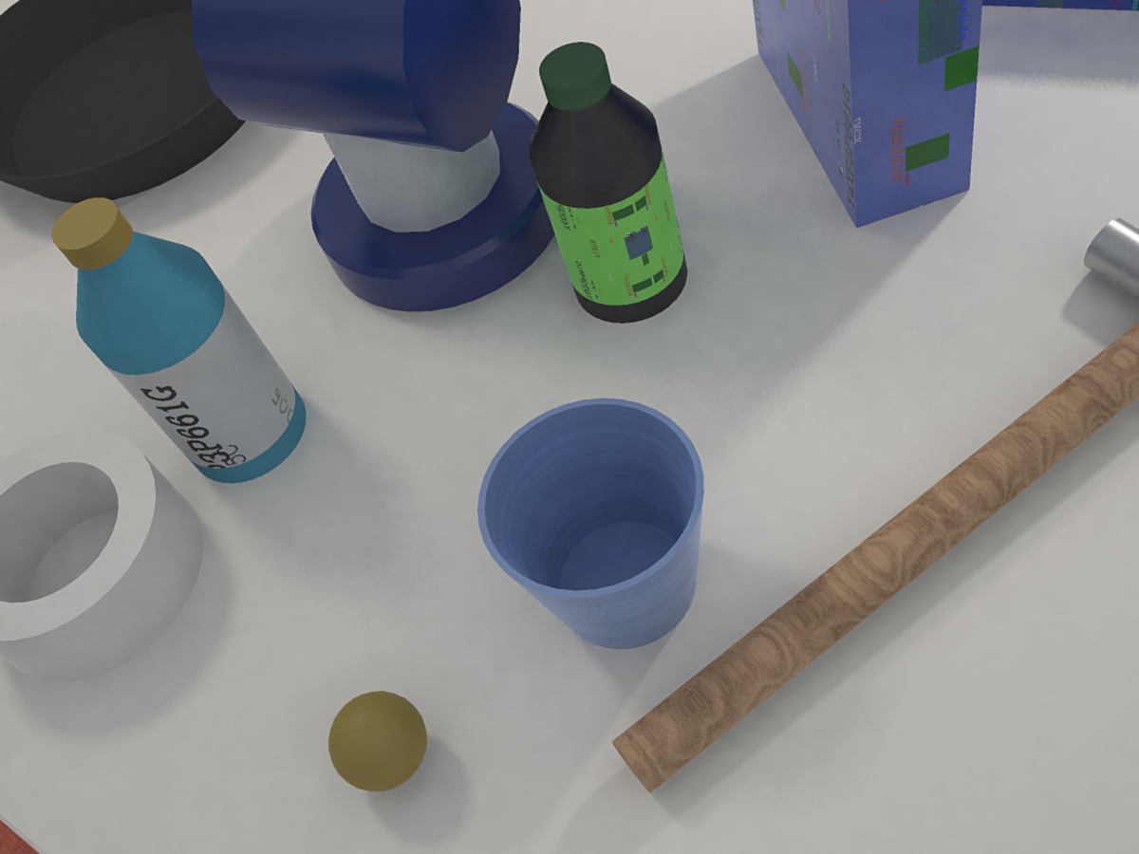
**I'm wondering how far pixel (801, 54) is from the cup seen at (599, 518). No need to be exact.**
27 cm

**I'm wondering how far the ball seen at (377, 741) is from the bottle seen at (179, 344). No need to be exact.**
20 cm

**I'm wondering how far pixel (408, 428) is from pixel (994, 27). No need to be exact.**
40 cm

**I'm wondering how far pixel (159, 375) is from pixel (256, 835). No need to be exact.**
21 cm

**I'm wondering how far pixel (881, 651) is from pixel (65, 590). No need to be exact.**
36 cm

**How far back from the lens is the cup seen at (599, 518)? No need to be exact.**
54 cm

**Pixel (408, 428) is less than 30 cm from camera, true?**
Nope

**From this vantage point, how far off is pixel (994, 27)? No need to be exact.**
68 cm

